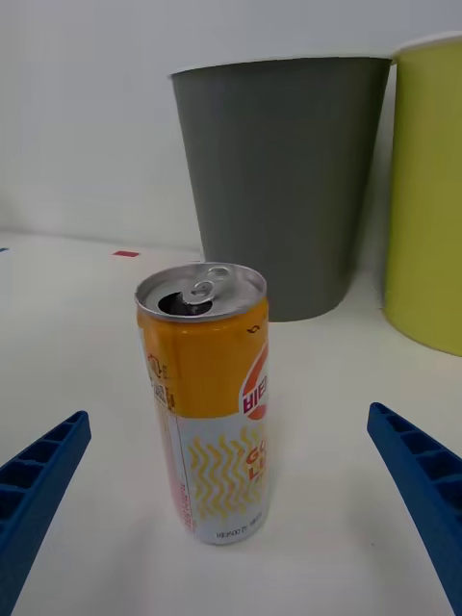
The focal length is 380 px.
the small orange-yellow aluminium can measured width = 5 cm
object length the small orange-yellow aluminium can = 14 cm
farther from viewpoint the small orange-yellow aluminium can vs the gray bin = The gray bin
